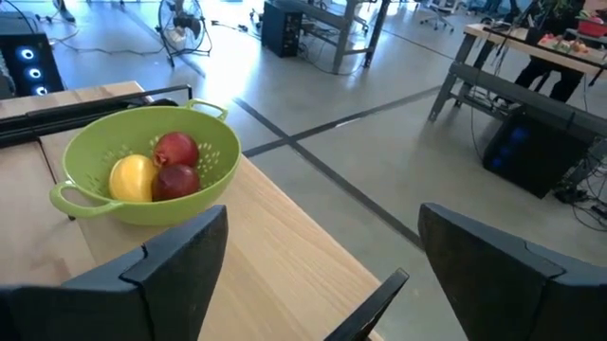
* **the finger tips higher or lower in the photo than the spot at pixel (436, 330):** Higher
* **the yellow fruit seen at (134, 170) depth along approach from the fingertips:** 7.0in
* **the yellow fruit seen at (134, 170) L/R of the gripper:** Left
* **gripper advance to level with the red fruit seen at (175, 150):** 8.1in
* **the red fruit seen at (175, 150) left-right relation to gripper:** Left
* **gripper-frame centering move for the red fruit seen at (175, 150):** 5.5in left, 1.4in down
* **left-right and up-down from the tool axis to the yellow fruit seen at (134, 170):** 6.7in left, 1.9in down
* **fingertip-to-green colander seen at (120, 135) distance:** 11.7in
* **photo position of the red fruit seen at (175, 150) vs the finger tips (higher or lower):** Higher
